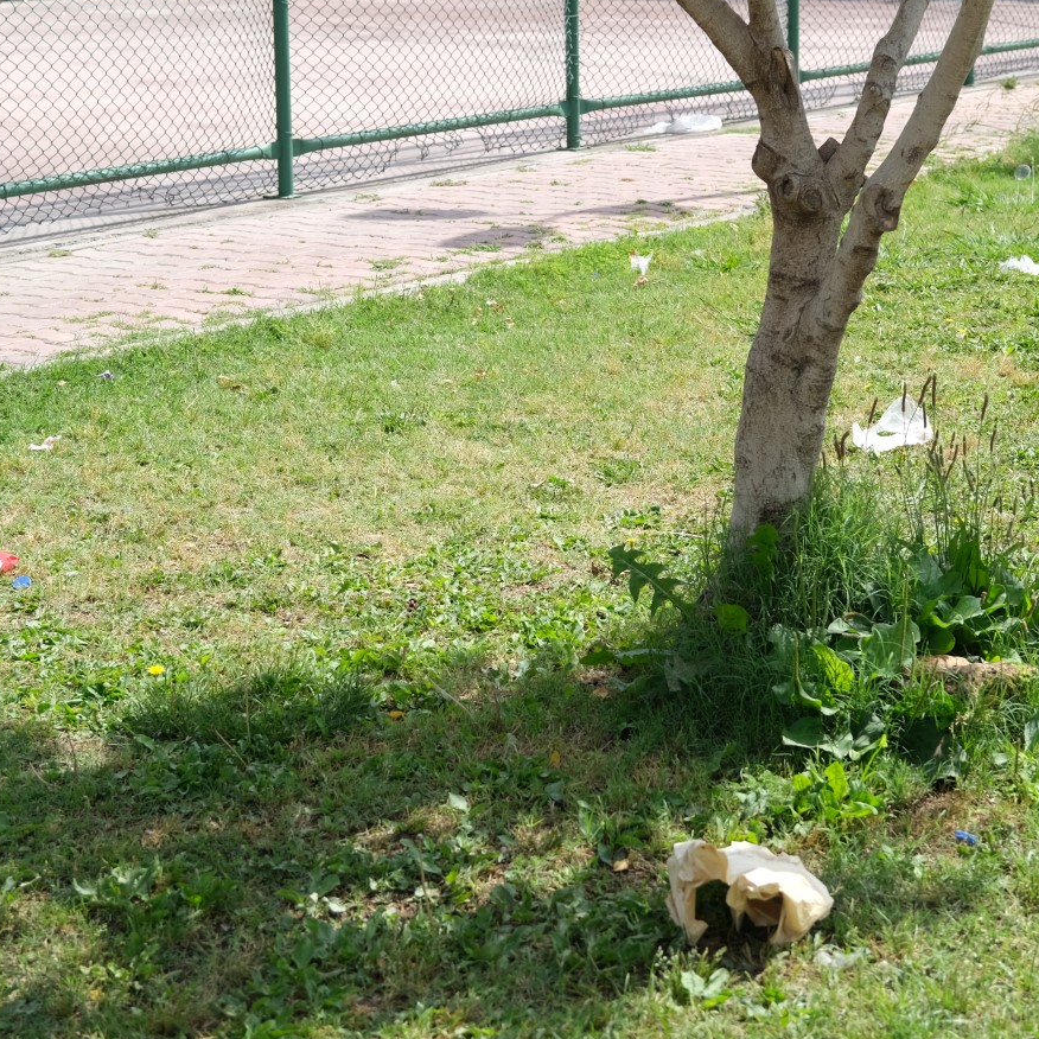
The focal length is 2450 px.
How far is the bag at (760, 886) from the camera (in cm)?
313.7
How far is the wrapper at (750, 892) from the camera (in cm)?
313.7
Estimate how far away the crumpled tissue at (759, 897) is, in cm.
313.7
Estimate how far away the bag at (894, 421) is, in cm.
573.2
